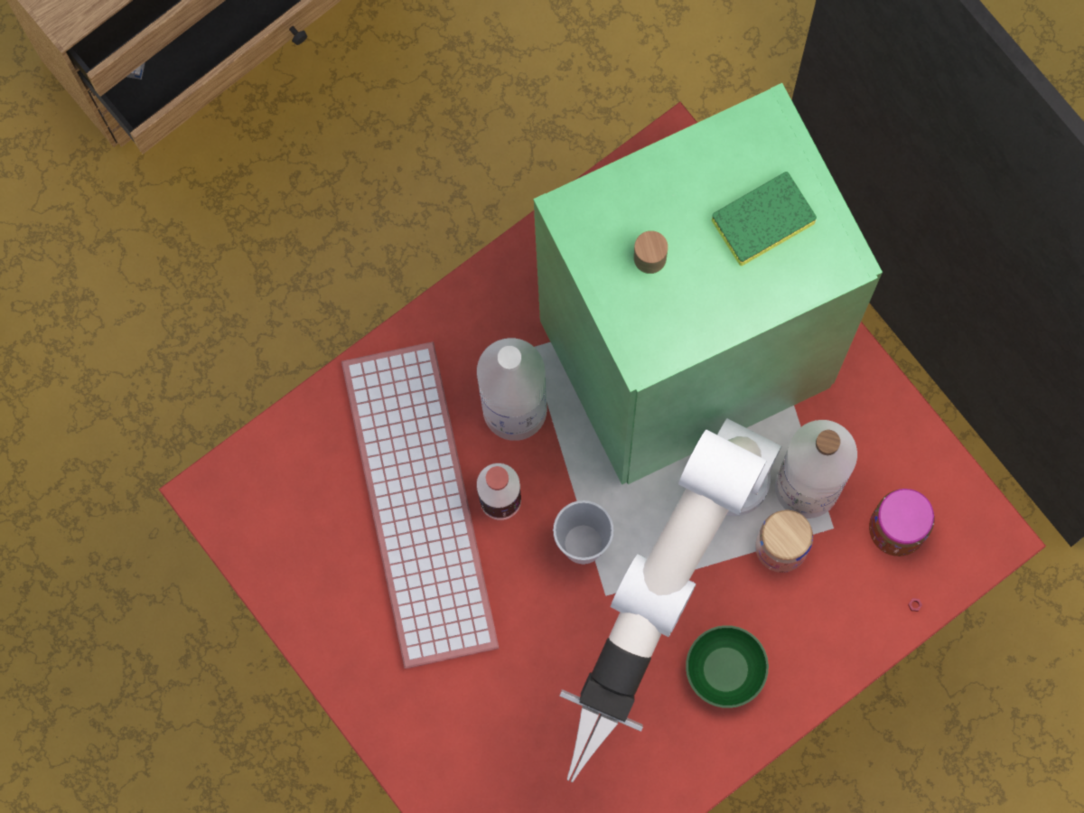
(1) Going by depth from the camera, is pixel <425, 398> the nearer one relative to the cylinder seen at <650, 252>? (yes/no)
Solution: no
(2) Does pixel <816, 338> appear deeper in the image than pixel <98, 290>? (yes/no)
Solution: no
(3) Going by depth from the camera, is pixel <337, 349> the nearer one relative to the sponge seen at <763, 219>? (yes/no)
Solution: no
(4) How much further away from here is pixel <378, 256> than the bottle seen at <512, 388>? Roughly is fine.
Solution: Something like 128 centimetres.
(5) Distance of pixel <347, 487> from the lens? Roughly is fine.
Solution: Around 362 centimetres.
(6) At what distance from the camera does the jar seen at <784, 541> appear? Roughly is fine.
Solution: 349 centimetres or so.
